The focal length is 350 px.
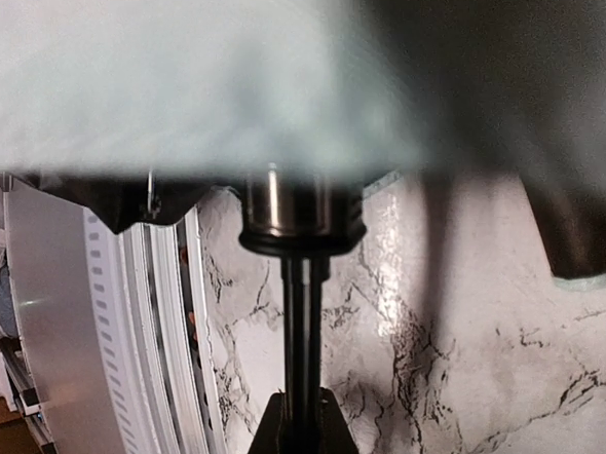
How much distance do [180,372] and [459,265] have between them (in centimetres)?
13.6

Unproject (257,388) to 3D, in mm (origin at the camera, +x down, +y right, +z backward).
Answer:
(60, -17, -121)

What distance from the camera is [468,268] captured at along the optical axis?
0.079m

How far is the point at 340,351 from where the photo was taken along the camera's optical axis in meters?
0.101

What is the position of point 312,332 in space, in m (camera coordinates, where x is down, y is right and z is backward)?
(0.019, 0.002, -0.062)

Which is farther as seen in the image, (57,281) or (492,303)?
(57,281)

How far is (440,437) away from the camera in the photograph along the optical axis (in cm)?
8.3

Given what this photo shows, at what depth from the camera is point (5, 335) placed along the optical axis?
0.537m

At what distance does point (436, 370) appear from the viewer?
0.084m

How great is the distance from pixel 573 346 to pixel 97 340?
259mm

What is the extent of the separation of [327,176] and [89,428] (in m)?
0.353

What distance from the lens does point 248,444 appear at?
0.414ft

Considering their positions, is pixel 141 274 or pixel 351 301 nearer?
pixel 351 301

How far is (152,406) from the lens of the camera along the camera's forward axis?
174 mm

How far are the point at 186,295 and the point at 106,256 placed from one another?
80 millimetres

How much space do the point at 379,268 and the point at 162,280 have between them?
0.350 ft

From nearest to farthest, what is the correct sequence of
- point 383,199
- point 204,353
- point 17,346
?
point 383,199 → point 204,353 → point 17,346

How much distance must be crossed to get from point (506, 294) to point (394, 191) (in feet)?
0.126

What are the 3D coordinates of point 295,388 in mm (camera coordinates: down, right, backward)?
(31, -1, -64)

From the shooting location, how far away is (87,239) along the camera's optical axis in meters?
0.204

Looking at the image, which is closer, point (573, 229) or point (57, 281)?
point (573, 229)

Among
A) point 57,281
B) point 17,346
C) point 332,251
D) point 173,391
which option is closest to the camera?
point 332,251

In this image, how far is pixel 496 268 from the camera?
0.075 meters
